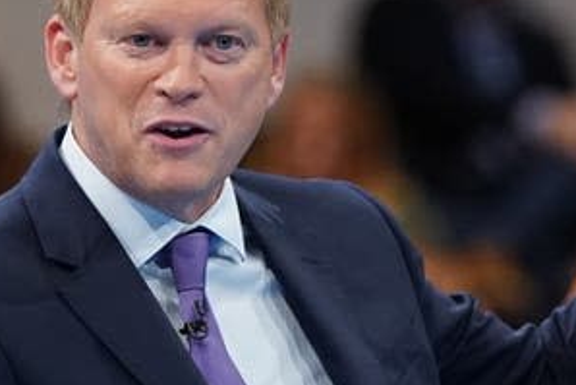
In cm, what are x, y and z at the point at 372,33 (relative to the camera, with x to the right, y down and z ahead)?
(24, -46, 1512)

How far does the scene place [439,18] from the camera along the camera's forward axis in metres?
14.9

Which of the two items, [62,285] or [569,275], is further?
[569,275]

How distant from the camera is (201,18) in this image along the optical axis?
491 cm

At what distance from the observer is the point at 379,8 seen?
49.6 ft

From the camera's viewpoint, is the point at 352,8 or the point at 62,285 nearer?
the point at 62,285

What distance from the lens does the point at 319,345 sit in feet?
16.9

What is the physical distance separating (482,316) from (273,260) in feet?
1.47

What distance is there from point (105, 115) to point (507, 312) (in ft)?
21.7

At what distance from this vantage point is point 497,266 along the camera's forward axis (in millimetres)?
12330

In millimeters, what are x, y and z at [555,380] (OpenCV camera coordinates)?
(282, 197, 5528)

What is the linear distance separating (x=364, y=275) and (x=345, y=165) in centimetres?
893

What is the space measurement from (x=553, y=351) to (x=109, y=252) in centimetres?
71

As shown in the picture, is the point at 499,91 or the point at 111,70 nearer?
the point at 111,70

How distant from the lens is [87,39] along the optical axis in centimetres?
496

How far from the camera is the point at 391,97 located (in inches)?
591

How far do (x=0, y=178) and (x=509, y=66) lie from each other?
148 cm

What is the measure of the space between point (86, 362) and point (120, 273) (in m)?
0.15

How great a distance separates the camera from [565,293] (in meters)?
13.6

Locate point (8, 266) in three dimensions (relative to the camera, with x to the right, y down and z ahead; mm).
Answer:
(-260, 68, 4894)

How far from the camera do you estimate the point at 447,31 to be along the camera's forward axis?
586 inches
